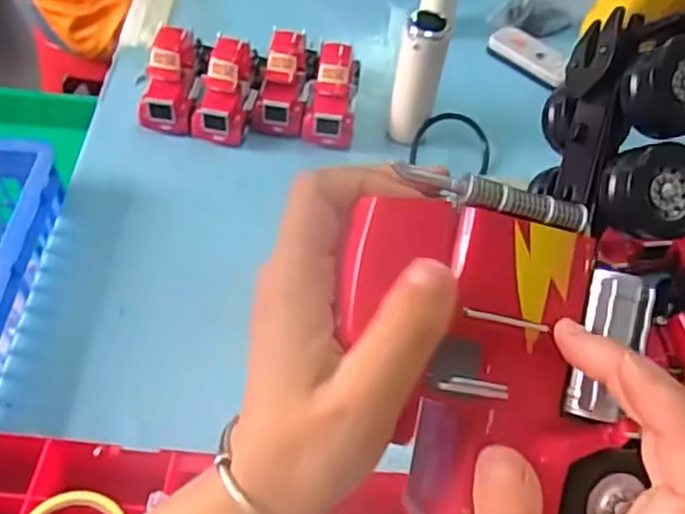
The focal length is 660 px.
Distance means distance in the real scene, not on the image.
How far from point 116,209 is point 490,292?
2.731ft

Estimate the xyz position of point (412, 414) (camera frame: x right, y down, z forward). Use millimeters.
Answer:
(23, 51, 214)

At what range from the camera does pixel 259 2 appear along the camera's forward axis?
4.103 ft

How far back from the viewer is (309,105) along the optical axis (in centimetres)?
101.2

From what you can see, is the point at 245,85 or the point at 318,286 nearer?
the point at 318,286

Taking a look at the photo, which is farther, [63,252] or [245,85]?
[245,85]

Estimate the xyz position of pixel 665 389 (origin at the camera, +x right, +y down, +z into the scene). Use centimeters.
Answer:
(8.5, 3.5, 17.5)

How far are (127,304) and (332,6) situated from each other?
29.56 inches

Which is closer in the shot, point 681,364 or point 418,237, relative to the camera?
point 418,237

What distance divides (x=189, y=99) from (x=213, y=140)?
77mm

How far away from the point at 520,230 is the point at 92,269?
2.455ft

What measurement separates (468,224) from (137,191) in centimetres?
83.2

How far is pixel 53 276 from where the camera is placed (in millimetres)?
852

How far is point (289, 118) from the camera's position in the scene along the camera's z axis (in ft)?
3.288

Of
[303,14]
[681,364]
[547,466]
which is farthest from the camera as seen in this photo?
[303,14]

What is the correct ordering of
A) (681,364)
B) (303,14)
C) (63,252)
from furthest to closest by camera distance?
1. (303,14)
2. (63,252)
3. (681,364)

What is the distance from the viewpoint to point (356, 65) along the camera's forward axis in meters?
1.081

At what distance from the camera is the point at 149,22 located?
1.177 meters

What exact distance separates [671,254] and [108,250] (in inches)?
29.63

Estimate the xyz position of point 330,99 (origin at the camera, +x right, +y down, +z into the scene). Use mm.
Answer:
(-18, -236, 993)

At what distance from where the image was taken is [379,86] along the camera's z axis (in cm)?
113.8

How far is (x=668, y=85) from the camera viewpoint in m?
0.226

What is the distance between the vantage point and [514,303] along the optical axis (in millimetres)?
218
